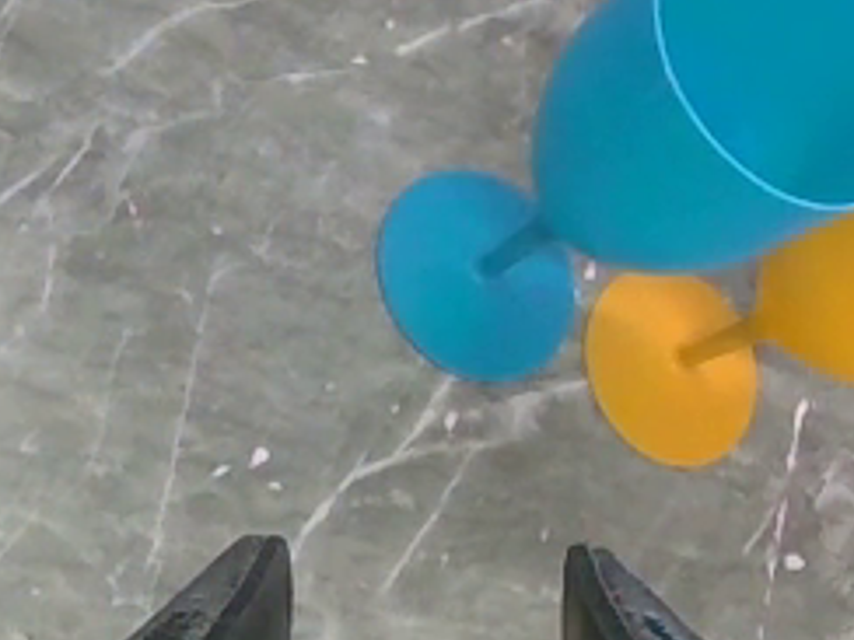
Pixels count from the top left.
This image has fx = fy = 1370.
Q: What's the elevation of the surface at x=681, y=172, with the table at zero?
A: 15.0 cm.
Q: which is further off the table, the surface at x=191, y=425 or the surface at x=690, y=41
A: The surface at x=690, y=41.
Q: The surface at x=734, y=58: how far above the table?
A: 12.0 cm.
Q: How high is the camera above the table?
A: 38.2 cm.
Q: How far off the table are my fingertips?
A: 24.9 cm.
